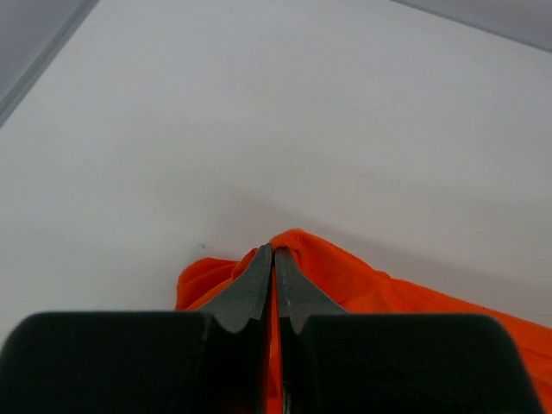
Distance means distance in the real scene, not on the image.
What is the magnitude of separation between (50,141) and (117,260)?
0.161 m

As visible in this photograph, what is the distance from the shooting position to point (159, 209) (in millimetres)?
349

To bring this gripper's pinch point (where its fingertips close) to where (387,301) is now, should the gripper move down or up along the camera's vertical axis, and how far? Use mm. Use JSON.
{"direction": "down", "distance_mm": 64}

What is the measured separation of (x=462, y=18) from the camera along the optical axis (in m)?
0.511

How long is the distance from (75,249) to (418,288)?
0.339m

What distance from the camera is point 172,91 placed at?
0.402 metres

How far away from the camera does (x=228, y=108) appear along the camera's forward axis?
0.400 m

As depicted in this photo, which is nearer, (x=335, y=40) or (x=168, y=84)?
(x=168, y=84)

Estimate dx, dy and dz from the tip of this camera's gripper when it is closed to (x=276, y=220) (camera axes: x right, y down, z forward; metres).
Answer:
(0.000, -0.009, 0.206)

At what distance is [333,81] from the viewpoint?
0.427m

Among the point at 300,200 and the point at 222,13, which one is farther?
the point at 222,13

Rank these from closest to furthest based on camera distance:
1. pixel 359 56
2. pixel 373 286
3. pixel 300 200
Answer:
1. pixel 373 286
2. pixel 300 200
3. pixel 359 56

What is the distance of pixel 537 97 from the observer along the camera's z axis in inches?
17.72

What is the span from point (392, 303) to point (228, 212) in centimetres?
18.4

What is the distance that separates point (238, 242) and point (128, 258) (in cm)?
10.7

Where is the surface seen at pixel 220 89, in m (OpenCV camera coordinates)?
(-0.070, -0.149, 0.409)

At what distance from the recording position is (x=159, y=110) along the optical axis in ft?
1.283

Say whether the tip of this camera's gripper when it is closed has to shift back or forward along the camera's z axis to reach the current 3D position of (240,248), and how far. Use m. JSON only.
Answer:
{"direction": "forward", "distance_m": 0.192}

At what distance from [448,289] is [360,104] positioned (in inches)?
9.28

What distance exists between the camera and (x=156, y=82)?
40.5cm

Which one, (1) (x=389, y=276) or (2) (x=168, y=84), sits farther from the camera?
(2) (x=168, y=84)

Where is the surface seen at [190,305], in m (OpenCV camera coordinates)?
(-0.076, 0.081, 0.292)

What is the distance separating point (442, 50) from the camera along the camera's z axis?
46.5cm

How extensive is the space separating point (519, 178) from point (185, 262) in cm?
39.8

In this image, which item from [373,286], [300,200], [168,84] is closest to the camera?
[373,286]

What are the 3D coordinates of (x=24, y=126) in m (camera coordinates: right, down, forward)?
(-0.280, -0.095, 0.370)

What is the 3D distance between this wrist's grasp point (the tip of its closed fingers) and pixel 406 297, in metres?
0.221
